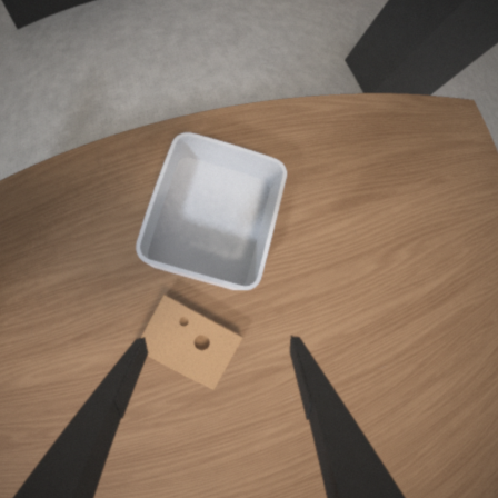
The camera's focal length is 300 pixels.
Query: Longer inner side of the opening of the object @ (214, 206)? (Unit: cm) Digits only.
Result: 9.0
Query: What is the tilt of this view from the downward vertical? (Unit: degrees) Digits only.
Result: 14
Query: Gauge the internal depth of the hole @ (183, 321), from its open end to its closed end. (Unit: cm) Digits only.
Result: 0.4
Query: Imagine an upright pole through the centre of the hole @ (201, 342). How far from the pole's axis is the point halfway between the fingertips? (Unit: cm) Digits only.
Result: 1.3
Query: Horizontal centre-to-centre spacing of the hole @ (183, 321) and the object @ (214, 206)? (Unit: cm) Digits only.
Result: 7.9
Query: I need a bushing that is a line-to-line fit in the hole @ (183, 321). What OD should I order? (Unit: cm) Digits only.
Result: 0.7
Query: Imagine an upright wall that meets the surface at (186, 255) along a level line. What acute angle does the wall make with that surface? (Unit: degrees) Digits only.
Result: 90
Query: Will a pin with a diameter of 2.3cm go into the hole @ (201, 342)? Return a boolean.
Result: false
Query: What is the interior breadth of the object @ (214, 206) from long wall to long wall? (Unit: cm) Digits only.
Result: 7.8
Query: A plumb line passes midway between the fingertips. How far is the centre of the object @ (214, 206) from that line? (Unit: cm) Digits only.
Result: 7.9
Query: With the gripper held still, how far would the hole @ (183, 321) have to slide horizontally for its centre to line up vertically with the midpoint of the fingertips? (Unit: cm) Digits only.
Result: 1.7
